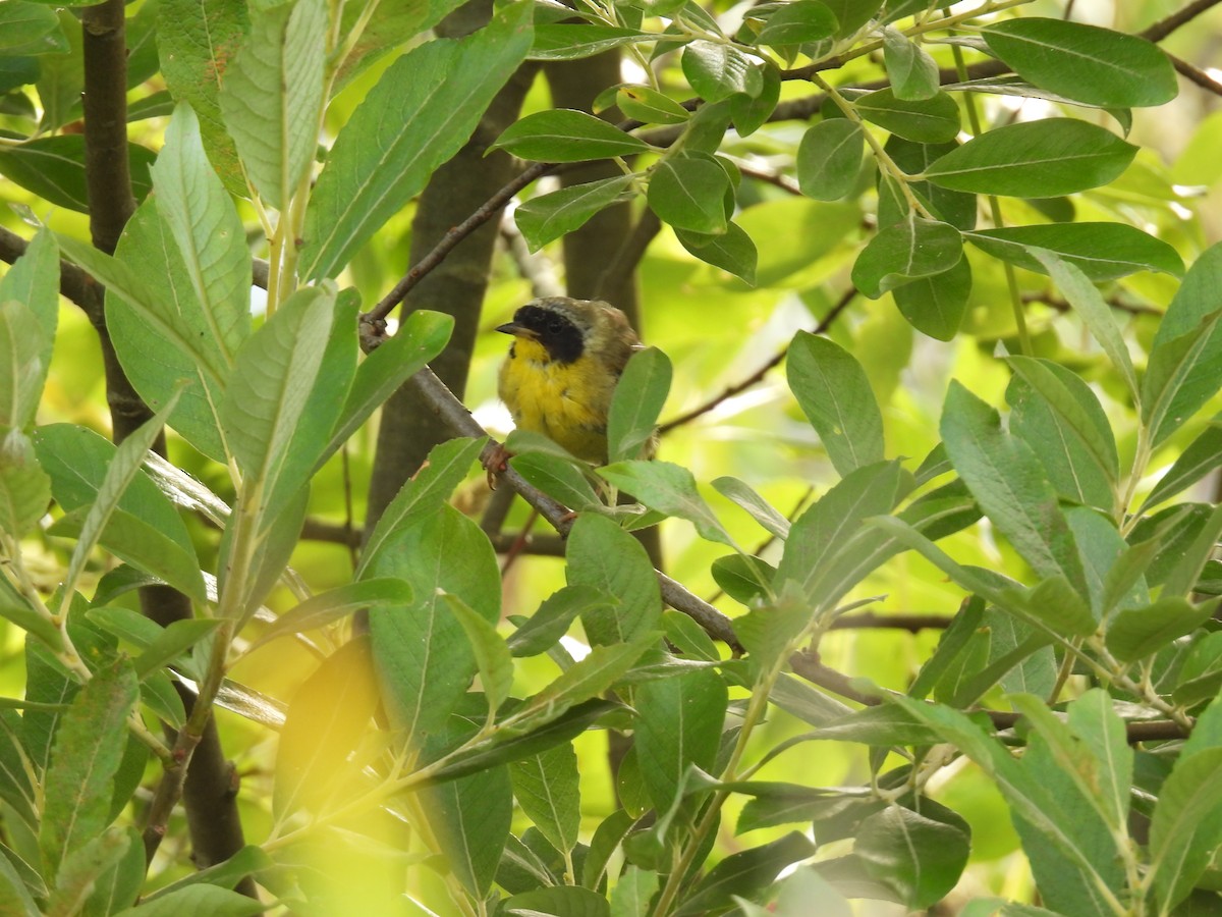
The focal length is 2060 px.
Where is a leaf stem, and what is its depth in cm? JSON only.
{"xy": [994, 213], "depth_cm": 60.5}
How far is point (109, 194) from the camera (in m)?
0.58
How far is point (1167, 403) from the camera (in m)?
0.46
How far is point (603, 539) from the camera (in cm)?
46.0
